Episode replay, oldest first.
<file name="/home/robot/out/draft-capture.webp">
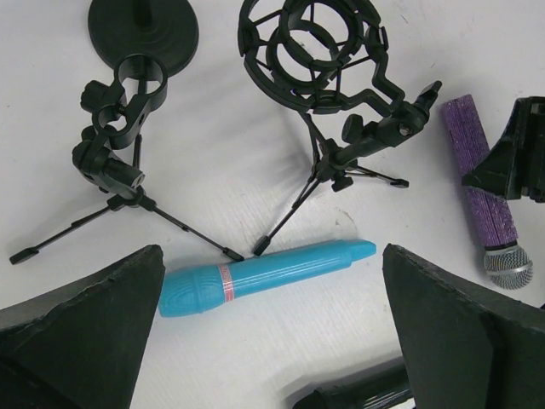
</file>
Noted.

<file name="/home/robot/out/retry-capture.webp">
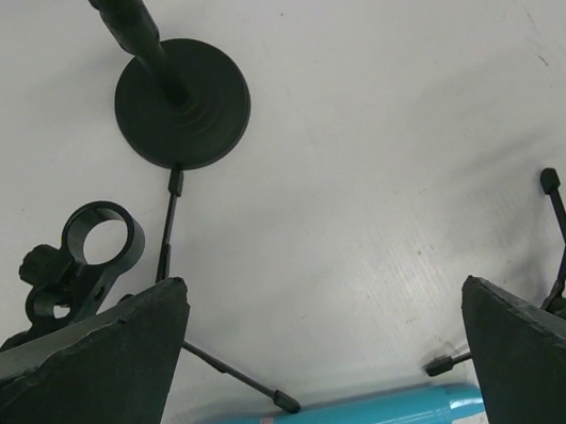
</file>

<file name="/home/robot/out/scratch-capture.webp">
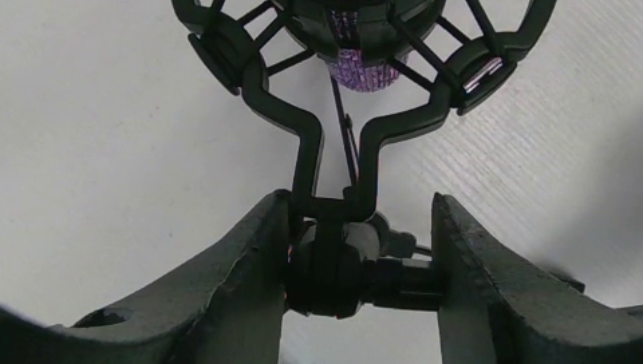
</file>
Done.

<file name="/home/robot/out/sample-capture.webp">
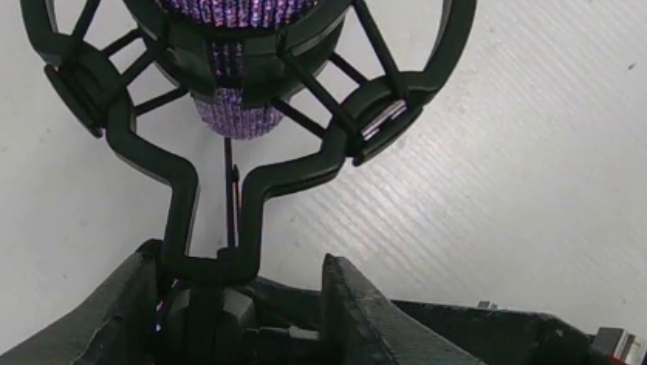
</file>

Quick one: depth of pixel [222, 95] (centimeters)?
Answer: About 14.4cm.
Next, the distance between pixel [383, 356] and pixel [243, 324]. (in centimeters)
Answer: About 4.0cm.
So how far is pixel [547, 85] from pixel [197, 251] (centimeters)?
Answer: About 18.5cm.
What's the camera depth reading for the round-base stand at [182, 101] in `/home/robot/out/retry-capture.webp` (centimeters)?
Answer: About 38.0cm.
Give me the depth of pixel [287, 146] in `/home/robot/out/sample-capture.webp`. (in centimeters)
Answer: About 31.8cm.
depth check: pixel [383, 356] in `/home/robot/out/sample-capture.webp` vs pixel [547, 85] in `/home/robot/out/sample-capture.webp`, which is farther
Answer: Pixel [547, 85] in `/home/robot/out/sample-capture.webp`.
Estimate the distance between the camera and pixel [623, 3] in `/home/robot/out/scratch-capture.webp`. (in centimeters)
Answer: About 29.4cm.
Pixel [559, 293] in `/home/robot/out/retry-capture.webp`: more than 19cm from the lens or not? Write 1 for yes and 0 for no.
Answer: 1
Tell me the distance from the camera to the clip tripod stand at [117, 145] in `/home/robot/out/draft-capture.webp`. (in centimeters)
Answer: About 20.2cm.
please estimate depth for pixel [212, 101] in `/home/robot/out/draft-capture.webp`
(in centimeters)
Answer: About 40.6cm.
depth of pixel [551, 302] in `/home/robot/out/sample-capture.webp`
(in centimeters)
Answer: About 31.9cm.
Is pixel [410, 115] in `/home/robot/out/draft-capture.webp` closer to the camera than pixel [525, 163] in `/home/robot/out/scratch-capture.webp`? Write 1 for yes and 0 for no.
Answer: 1
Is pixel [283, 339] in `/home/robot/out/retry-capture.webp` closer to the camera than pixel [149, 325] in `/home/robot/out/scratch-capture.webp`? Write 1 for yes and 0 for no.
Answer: 0
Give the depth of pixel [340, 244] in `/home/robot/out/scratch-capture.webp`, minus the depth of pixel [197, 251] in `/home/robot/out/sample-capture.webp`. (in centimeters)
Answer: -19.1cm.
